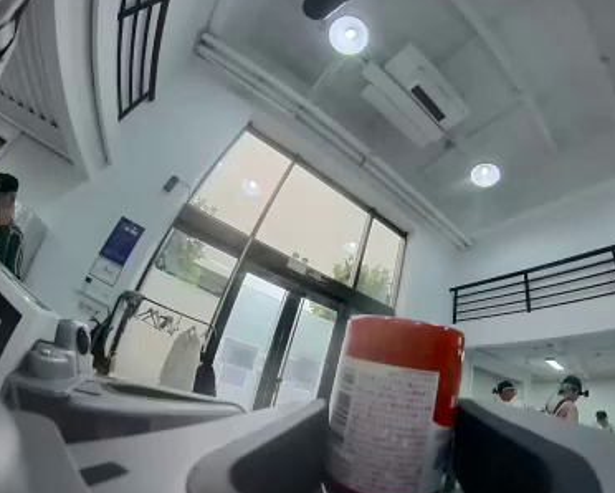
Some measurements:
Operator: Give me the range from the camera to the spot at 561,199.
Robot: 295 cm from the camera.
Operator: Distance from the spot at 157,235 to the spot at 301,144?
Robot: About 250 cm apart.
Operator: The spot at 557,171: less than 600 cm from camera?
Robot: Yep.
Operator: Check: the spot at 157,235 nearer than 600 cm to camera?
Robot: Yep.
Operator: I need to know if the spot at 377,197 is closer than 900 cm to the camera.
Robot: Yep.
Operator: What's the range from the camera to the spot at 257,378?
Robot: The camera is 288 cm from the spot at 257,378.
